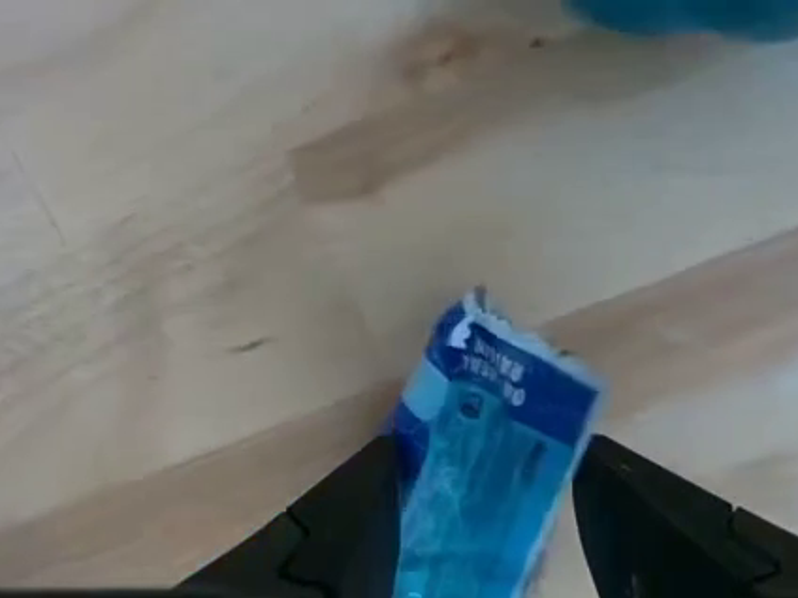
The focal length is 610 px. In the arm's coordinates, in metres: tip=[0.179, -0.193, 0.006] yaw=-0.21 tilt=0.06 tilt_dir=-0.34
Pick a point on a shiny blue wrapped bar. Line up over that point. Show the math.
Shiny blue wrapped bar: pixel (482, 478)
Spot straight below the gripper: (482, 450)
Offset right in the picture ≈ -0.002 m
Offset up in the picture ≈ 0.000 m
Picture right, in the arm's axes = (cos(yaw), sin(yaw)) = (cos(-0.21), sin(-0.21)) = (0.978, -0.208)
Picture up, in the arm's axes = (-sin(yaw), cos(yaw)) = (0.208, 0.978)
Move = offset right * picture right + offset up * picture up = -0.002 * (0.978, -0.208) + 0.000 * (0.208, 0.978) = (-0.002, 0.000) m
Target = tip + move = (0.179, -0.193) + (-0.002, 0.000) = (0.177, -0.193) m
Distance to move = sqrt((-0.002)^2 + 0.000^2) = 0.002 m
Already lined up (within 0.02 m)? 0.002 < 0.02, so yes
